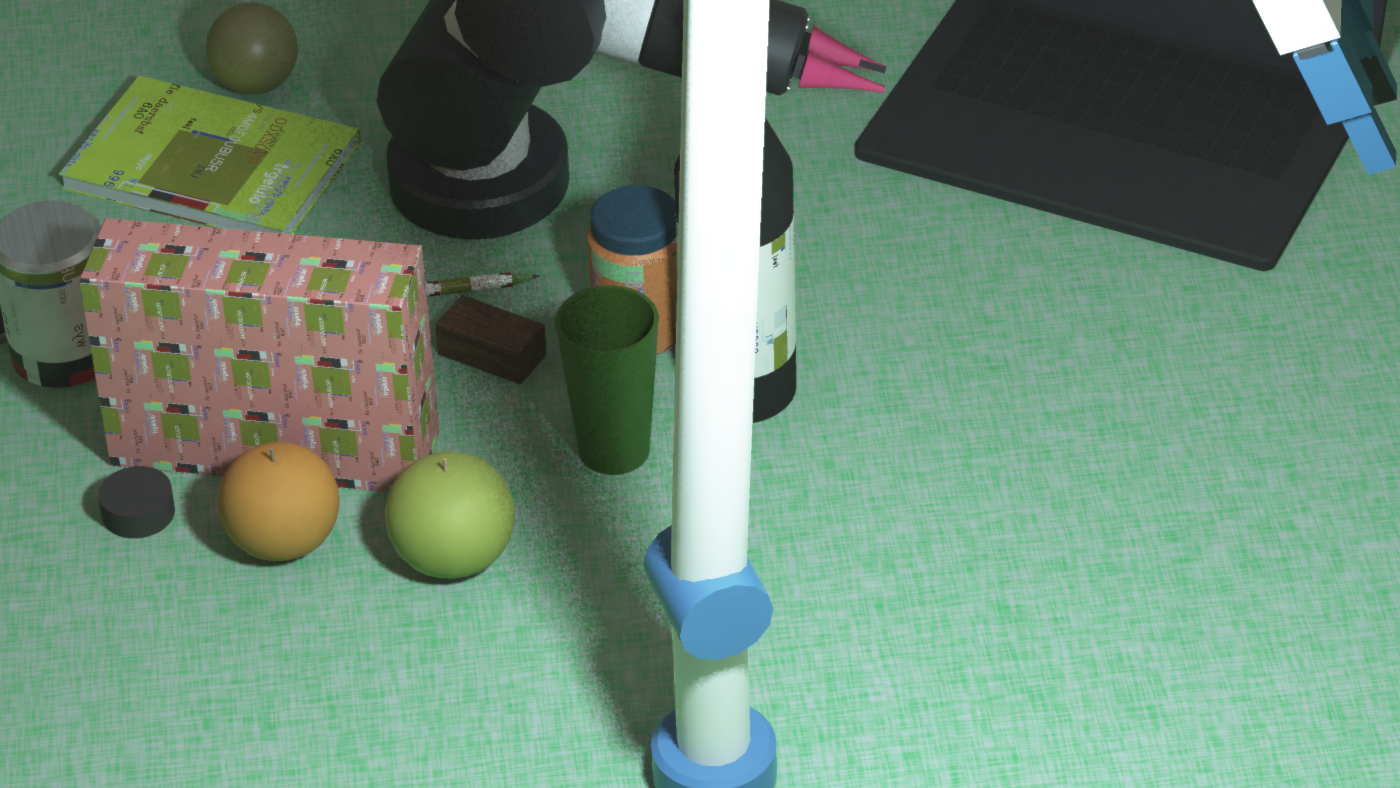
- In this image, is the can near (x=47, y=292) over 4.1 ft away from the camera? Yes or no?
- Yes
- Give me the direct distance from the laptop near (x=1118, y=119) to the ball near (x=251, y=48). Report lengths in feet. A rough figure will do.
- 2 ft
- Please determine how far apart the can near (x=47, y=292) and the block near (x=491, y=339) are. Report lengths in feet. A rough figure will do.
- 1 ft
